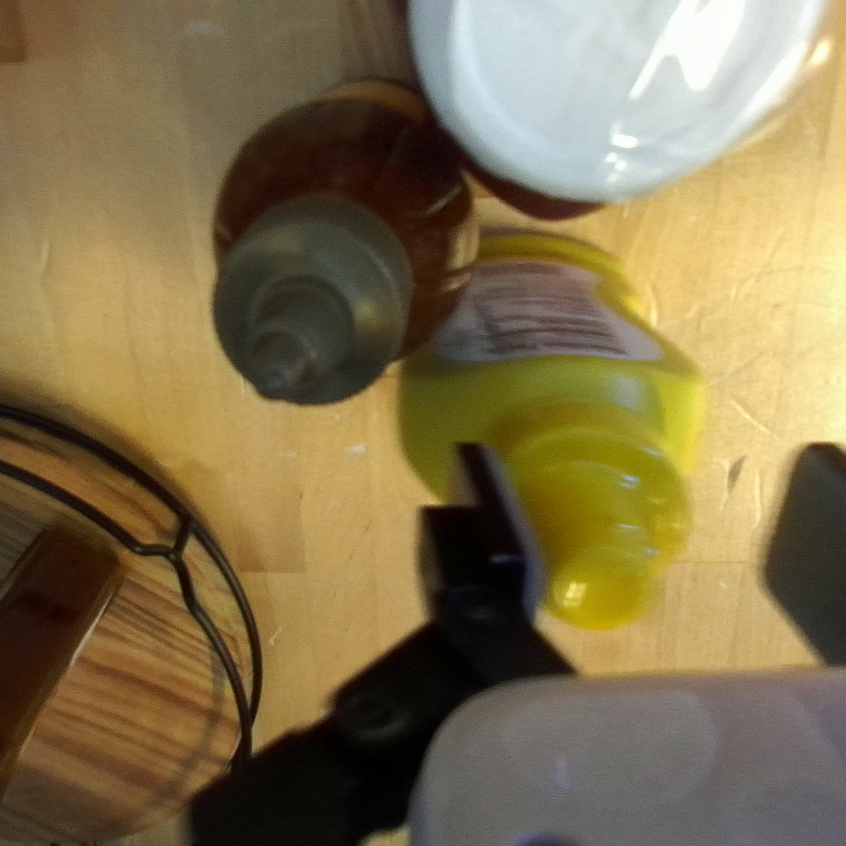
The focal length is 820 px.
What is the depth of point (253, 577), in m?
0.344
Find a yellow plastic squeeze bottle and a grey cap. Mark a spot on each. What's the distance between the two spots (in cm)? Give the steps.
Yellow plastic squeeze bottle: at (546, 377), depth ≈ 16.5 cm
Grey cap: at (316, 277), depth ≈ 12.3 cm
Offset across the image ≈ 4.8 cm
Depth offset = 16.5 − 12.3 = 4.2 cm
Total distance = √(offset across the image² + depth offset²) = √(4.8² + 4.2²) = 6.4 cm
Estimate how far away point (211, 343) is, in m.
0.298
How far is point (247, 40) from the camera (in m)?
0.251
